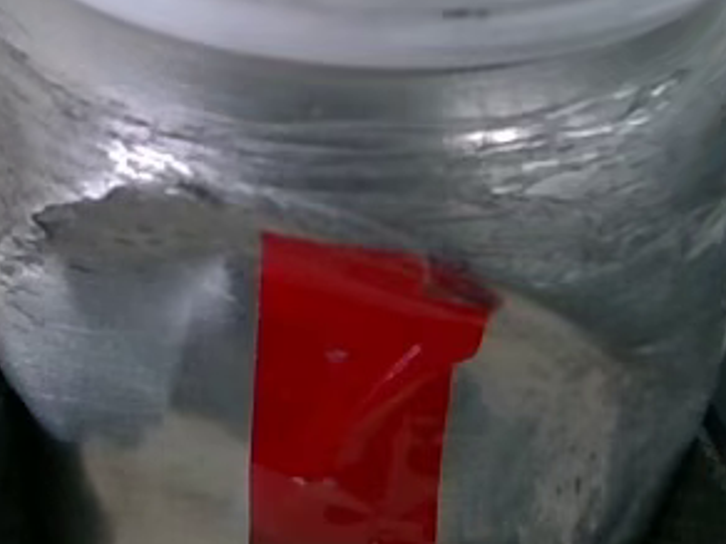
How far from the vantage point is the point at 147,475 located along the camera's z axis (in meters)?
0.06

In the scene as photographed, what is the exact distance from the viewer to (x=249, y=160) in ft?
0.17

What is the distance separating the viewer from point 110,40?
0.167 feet

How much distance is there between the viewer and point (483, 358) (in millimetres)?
57

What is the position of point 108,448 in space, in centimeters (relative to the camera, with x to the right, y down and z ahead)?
(-1.6, 1.1, 6.2)

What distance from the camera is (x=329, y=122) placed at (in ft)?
0.17

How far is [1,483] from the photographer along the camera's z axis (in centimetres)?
6.3

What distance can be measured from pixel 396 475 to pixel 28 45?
3.3 centimetres

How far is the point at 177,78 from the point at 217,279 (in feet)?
0.04

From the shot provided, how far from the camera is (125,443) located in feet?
0.20

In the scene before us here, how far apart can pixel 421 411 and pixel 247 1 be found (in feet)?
0.08

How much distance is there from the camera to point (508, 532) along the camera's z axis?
65 mm

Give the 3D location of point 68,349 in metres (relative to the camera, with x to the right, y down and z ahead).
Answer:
(-0.018, 0.005, 0.058)

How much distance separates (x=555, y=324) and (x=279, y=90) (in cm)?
2.0

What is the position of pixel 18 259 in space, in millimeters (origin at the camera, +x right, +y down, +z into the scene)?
(-21, -1, 57)

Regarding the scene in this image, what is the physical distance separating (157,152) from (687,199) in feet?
0.10

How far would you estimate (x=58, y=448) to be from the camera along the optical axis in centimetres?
6.4

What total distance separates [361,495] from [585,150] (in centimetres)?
2.4
